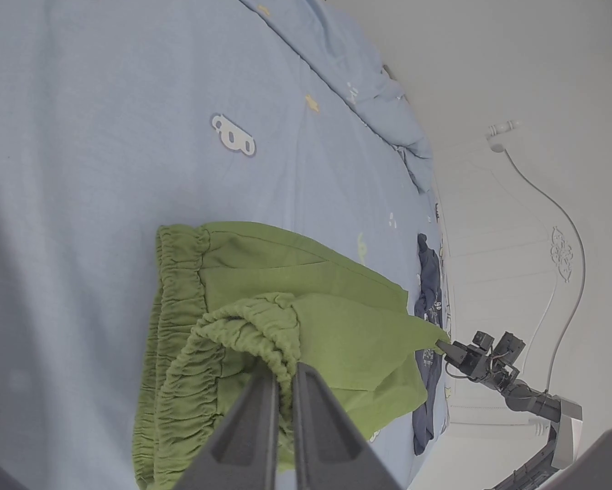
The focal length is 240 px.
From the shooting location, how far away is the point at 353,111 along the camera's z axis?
0.489m

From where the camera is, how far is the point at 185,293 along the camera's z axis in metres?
0.120

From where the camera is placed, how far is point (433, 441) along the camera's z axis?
657 millimetres

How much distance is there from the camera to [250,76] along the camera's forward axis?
0.774 ft

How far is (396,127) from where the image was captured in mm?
621

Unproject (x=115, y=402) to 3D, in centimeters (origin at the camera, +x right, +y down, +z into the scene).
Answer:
(-10.6, 9.0, 9.1)

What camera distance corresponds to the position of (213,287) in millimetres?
140

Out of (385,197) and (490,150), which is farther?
(490,150)

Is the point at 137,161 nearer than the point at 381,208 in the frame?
Yes

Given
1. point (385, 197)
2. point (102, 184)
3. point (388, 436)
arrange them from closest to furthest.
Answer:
point (102, 184)
point (388, 436)
point (385, 197)

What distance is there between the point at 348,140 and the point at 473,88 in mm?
1461

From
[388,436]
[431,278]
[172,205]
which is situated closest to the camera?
[172,205]

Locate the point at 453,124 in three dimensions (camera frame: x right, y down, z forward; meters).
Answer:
(0.878, -0.705, 1.188)

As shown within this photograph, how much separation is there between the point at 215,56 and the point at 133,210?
19.5cm

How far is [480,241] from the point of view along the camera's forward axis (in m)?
0.952

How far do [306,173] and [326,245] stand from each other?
90mm

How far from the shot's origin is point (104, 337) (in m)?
0.097

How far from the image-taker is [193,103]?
17.1cm

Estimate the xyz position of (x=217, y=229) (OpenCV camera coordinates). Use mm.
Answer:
(-61, -11, 156)

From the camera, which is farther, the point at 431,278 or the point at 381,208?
the point at 431,278

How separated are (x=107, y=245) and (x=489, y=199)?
4.357 feet

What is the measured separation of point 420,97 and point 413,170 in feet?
3.613

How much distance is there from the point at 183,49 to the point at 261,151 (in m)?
0.131
